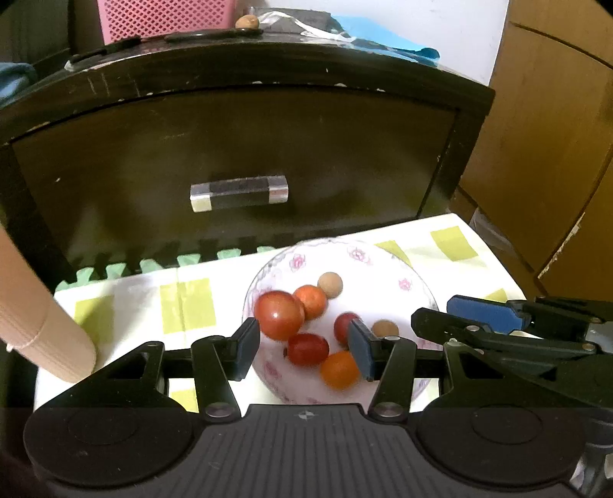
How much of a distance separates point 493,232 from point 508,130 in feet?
1.011

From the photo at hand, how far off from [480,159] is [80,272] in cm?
97.4

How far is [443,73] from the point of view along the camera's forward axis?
0.663 ft

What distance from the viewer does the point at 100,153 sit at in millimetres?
184

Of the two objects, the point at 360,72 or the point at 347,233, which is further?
the point at 347,233

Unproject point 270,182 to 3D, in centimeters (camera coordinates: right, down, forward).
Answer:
(-3.1, -6.9, 25.0)

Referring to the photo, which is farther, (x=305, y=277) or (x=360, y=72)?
(x=305, y=277)

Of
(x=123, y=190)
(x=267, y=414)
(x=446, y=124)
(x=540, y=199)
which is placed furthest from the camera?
(x=540, y=199)

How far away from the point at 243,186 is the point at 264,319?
11.6 cm

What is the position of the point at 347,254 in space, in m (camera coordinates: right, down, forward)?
(0.044, -0.004, 0.292)

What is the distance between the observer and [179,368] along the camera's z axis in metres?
0.086

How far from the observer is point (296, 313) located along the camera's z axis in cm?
22.2

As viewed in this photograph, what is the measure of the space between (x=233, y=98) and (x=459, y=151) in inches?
9.88

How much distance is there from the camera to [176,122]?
0.626 ft

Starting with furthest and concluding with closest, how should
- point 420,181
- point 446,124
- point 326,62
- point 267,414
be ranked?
point 420,181, point 446,124, point 326,62, point 267,414

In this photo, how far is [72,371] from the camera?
0.555 ft

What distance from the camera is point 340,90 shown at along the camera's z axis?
206 mm

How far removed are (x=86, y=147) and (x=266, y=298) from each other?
203 mm

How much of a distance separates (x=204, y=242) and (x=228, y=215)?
45 millimetres

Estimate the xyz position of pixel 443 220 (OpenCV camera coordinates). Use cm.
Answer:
(19.0, -5.3, 35.9)

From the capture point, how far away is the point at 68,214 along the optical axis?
211 mm

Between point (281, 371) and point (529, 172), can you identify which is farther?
point (529, 172)

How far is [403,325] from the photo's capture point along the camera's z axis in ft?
0.854
